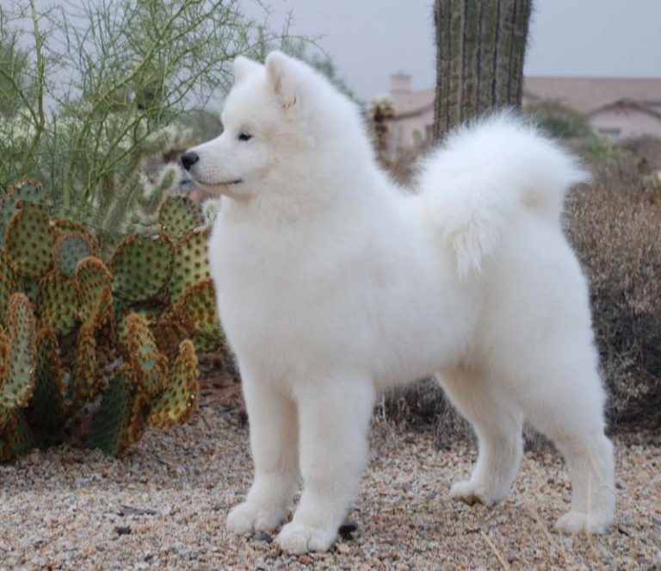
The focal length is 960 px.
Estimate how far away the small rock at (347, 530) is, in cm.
354.5
